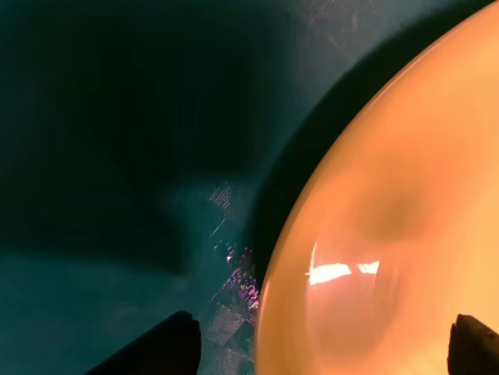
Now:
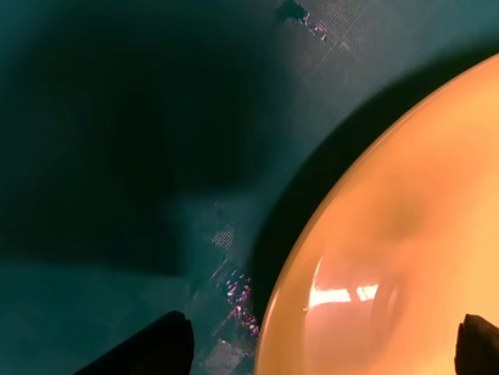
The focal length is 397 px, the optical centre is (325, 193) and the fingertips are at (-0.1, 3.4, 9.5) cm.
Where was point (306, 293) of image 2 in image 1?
[305, 268]
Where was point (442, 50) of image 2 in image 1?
out of view
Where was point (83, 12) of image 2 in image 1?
out of view
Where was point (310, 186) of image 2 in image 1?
[316, 140]
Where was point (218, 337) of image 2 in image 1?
[217, 302]
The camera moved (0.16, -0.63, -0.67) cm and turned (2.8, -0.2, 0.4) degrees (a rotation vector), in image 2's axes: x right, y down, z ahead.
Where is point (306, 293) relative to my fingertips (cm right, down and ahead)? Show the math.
Match in image 1: (305, 268)
Lens distortion: small
Corrected for the turn = (305, 268) rotated by (-2.8, 0.2, -0.4) degrees = (307, 288)
Disparity in y = 288 − 293 = -5 px, too small to triangulate
Depth by eye ≈ 11.3 cm
Right of the camera = (x − centre x) × depth ÷ focal length = (306 − 325) × 11.3 ÷ 397 = -0.5 cm
Down from the camera = (y − centre y) × depth ÷ focal length = (293 − 193) × 11.3 ÷ 397 = 2.8 cm
Offset = (right, down, depth) − fingertips = (-0.5, 2.8, 11.3) − (-0.1, 3.4, 9.5) = (-0.4, -0.6, 1.8) cm
Would the fingertips close on that exact spot? no
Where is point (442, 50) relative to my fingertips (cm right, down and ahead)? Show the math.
Match in image 1: out of view, so can't triangulate
Depth by eye ≈ 10.2 cm
Right of the camera = (x − centre x) × depth ÷ focal length = (442 − 325) × 10.2 ÷ 397 = 3.0 cm
Down from the camera = (y − centre y) × depth ÷ focal length = (50 − 193) × 10.2 ÷ 397 = -3.7 cm
Offset = (right, down, depth) − fingertips = (3.0, -3.7, 10.2) − (-0.1, 3.4, 9.5) = (3.1, -7.1, 0.7) cm
Would the fingertips close on that exact spot? no
